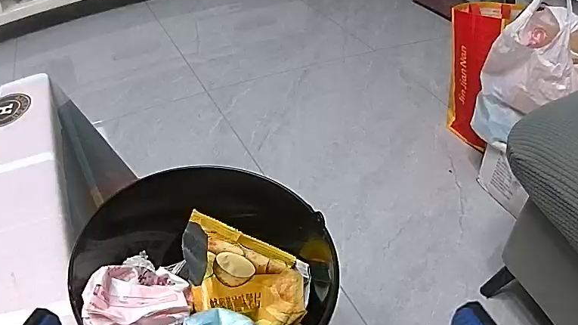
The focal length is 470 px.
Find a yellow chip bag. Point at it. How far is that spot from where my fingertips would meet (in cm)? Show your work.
Where the fingertips would meet: pixel (266, 306), depth ≈ 12.9 cm
Yellow chip bag: pixel (236, 271), depth ≈ 37.6 cm
Ahead = object depth − fingertip depth = 37.6 − 12.9 = 24.7 cm
Right of the fingertips ≈ -2.2 cm
Down from the fingertips ≈ 4.0 cm
Distance = √(ahead² + right² + down²) = √(24.7² + (-2.2)² + 4.0²) = 25.1 cm
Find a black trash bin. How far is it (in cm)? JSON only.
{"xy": [143, 216], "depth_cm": 43.7}
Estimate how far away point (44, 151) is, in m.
0.488
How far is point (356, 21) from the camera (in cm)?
169.1
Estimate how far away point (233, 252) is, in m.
0.377
